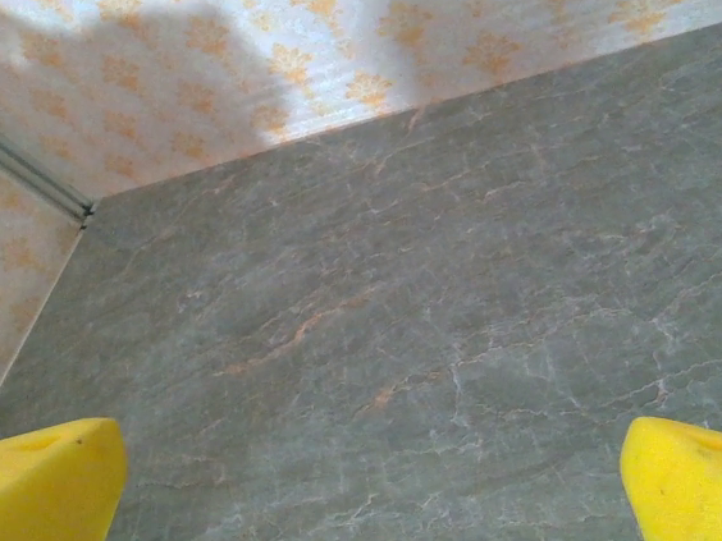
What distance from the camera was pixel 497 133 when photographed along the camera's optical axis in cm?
49.6

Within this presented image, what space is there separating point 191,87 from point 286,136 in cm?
12.9

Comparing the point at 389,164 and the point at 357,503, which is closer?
the point at 357,503

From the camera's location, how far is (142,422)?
0.506 metres

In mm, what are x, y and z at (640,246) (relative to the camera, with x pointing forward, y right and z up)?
(370, 211, 18)

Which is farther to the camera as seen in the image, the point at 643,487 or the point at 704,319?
the point at 704,319

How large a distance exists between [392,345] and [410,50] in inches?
12.43

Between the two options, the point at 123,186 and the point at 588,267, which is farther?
the point at 123,186

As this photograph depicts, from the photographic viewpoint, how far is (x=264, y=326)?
1.639 ft

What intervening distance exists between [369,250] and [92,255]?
462 millimetres

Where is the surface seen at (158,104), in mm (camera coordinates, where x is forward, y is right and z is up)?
(644, -263, 216)

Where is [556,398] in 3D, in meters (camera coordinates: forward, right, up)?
(0.342, 0.134, -0.088)

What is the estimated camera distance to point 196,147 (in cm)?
70.3

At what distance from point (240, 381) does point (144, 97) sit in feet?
1.317

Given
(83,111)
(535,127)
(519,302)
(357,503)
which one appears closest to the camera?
(357,503)

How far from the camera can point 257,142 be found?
2.216ft

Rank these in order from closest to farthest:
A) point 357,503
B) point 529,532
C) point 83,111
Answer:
point 529,532 < point 357,503 < point 83,111

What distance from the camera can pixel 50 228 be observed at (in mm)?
823

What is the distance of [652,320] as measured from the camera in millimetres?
339

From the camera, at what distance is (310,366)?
1.472 ft

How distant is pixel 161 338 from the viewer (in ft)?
1.837

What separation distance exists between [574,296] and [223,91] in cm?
47.1
